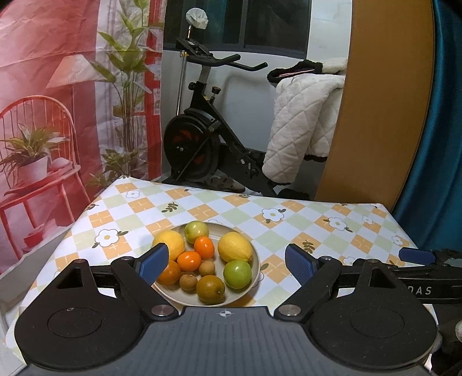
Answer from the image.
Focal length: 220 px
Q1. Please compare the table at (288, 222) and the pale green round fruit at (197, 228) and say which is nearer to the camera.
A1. pale green round fruit

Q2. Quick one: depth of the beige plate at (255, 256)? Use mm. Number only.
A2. 372

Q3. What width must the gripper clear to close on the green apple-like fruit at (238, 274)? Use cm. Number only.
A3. 4.6

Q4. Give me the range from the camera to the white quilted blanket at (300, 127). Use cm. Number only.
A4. 79.3

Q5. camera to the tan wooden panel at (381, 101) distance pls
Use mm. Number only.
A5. 499

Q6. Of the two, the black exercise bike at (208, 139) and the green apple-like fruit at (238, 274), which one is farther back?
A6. black exercise bike

